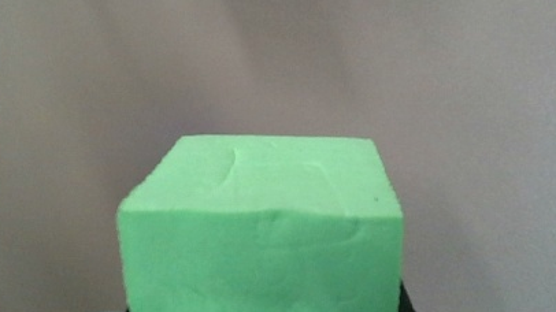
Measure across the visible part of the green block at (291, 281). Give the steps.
Actual size ≈ 5.8 cm
Endpoints: (125, 281), (399, 281)
Size in pixels = 399 - 125 = 274 px
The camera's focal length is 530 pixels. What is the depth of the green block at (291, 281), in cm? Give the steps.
Distance from the camera = focal length · actual size / size in pixels = 530 · 5.8 / 274 = 11.2 cm
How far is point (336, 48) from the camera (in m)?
0.292
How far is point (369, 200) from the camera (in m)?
0.114
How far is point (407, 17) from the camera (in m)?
0.277
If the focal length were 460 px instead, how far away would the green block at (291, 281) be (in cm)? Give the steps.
Distance from the camera = focal length · actual size / size in pixels = 460 · 5.8 / 274 = 9.7 cm
